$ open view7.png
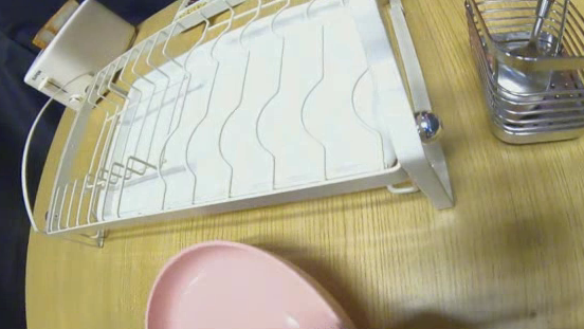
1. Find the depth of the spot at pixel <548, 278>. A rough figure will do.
Looks like 143 millimetres.
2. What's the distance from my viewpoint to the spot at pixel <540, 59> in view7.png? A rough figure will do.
The depth is 103 millimetres.
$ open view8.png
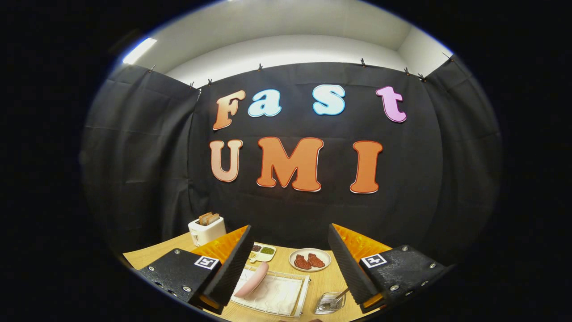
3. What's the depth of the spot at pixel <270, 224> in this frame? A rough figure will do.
786 millimetres from the camera.
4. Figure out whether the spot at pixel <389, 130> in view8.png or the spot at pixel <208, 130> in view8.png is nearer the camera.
The spot at pixel <389, 130> in view8.png is closer to the camera.
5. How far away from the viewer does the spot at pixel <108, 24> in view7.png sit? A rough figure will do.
Maybe 554 millimetres.
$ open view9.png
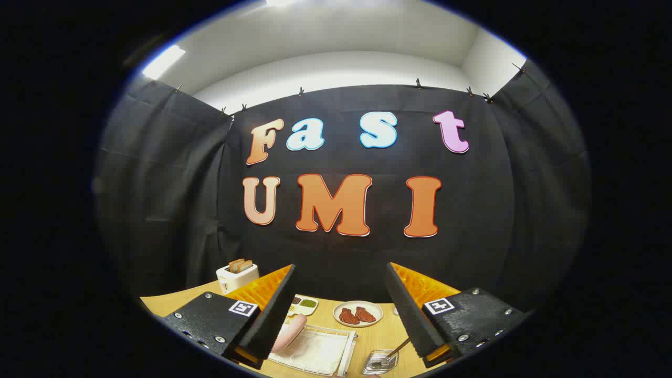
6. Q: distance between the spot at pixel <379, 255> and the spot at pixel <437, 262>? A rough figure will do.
My estimate is 277 millimetres.
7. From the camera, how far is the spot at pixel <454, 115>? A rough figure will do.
Looks like 662 millimetres.
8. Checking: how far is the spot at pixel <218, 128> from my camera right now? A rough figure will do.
It's roughly 961 millimetres from the lens.
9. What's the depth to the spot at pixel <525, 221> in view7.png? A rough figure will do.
Its depth is about 165 millimetres.
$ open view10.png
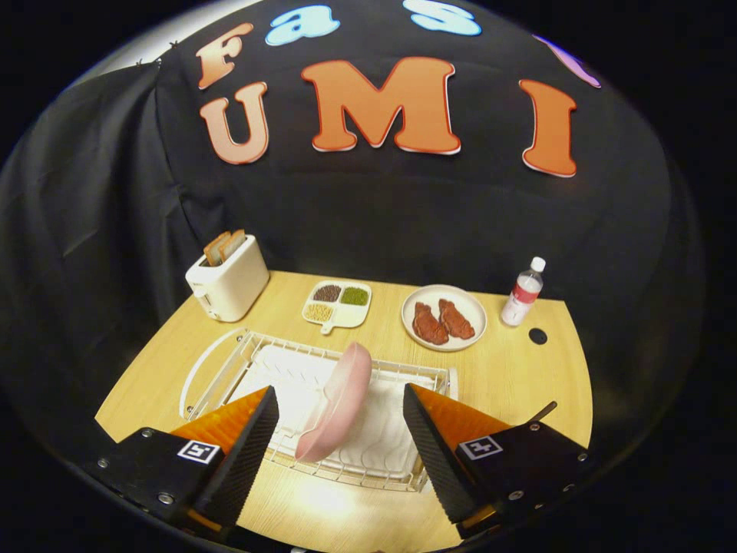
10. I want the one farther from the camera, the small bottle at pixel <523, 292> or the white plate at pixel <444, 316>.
The white plate is deeper.
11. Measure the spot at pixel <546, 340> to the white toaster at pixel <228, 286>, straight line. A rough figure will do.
Somewhere around 751 millimetres.
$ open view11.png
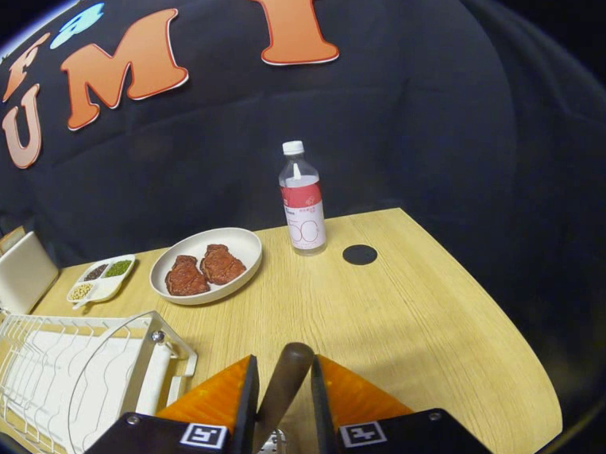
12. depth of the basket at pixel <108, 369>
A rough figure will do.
Depth: 203 millimetres.
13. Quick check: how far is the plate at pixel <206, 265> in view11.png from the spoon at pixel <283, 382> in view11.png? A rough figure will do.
Just about 329 millimetres.
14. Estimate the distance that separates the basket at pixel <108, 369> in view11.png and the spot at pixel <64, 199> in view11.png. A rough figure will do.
Roughly 608 millimetres.
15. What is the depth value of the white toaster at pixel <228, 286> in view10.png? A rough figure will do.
About 497 millimetres from the camera.
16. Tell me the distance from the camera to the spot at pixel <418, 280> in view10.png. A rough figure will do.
Depth: 734 millimetres.
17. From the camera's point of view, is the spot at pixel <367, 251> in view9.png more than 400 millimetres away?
Yes.
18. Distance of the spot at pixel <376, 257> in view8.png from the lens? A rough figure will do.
The camera is 61 millimetres from the spot at pixel <376, 257> in view8.png.
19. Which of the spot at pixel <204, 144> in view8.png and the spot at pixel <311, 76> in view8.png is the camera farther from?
The spot at pixel <204, 144> in view8.png, by depth.
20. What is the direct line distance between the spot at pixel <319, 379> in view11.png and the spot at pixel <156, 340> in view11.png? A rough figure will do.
Roughly 165 millimetres.
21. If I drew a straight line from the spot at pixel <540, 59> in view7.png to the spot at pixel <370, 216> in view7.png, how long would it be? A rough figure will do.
Best guess: 151 millimetres.
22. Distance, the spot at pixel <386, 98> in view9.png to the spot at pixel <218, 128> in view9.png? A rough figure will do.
Approximately 1185 millimetres.
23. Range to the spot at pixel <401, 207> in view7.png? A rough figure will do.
209 millimetres or so.
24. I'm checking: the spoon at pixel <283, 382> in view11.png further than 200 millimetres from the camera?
No.
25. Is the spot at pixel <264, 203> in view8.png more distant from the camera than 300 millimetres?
Yes.
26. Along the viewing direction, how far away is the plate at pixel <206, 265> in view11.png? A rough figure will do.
The camera is 388 millimetres from the plate at pixel <206, 265> in view11.png.
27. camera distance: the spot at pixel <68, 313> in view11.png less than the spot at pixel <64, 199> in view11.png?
Yes.
